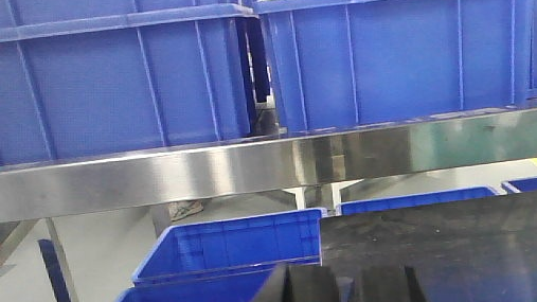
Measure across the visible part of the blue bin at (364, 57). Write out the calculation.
Actual span ~ 32.3 cm
Edges: (272, 69), (529, 36)
Apparent span = sqrt((529 - 272)**2 + (69 - 36)**2) = 259 px
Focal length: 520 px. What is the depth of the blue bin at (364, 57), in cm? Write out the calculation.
Distance = focal length * actual span / apparent span = 520 * 32.3 / 259 = 64.8 cm
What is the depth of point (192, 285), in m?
1.078
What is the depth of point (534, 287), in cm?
44.5
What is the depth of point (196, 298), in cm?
108.5
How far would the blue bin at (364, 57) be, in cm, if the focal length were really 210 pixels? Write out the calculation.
Distance = focal length * actual span / apparent span = 210 * 32.3 / 259 = 26.2 cm
